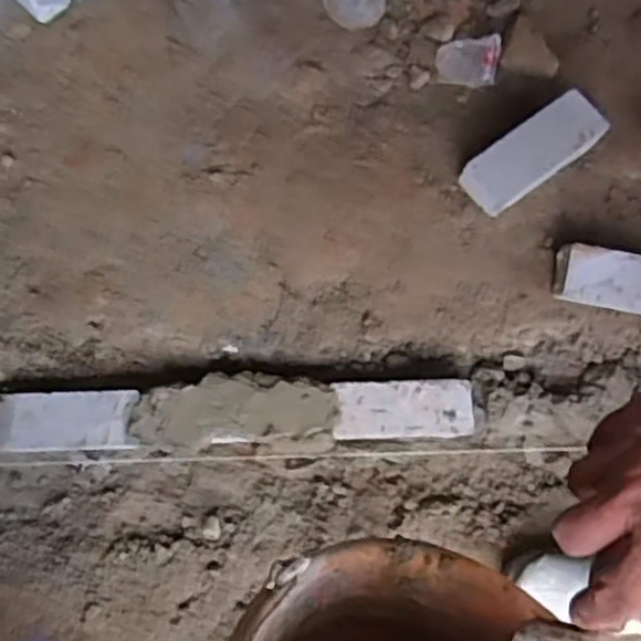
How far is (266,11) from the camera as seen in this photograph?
3.563ft

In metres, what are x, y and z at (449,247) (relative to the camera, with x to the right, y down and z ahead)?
(0.182, -0.105, 1.042)

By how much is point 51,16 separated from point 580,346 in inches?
35.44

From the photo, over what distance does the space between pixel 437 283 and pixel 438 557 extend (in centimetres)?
61.6

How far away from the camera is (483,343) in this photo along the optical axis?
1044mm

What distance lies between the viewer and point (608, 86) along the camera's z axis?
1067 mm

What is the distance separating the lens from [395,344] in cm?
103.0

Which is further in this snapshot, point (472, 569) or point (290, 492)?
point (290, 492)

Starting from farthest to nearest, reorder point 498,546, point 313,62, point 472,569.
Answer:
point 313,62, point 498,546, point 472,569

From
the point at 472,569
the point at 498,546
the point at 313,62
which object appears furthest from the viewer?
the point at 313,62

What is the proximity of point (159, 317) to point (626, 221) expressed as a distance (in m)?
0.676

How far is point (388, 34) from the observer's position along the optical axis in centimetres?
109.7

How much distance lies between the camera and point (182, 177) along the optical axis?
1.028m

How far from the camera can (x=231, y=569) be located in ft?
3.165

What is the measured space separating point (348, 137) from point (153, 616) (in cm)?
70.7

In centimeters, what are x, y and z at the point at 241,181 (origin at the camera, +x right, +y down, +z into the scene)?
(-11.4, -19.9, 103.0)

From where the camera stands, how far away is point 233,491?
0.995 metres

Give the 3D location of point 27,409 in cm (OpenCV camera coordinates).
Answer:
(-39.2, 11.8, 95.7)

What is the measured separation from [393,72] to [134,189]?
425 mm

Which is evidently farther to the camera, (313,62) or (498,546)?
(313,62)

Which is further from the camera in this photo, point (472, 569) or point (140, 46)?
point (140, 46)

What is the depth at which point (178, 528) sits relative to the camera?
976mm

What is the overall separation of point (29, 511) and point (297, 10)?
2.707ft
